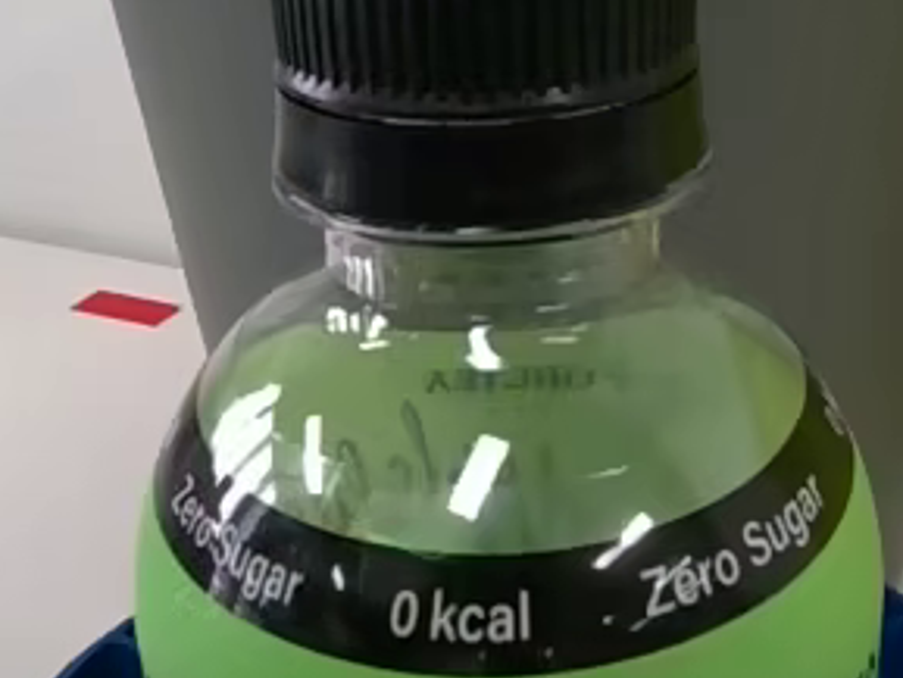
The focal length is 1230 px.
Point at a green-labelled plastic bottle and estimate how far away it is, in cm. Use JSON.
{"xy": [513, 667], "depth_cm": 8.2}
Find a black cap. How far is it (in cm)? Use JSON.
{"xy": [488, 35], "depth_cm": 8.3}
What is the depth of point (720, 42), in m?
0.182
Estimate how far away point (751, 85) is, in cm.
18.8
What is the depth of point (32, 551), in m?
0.351
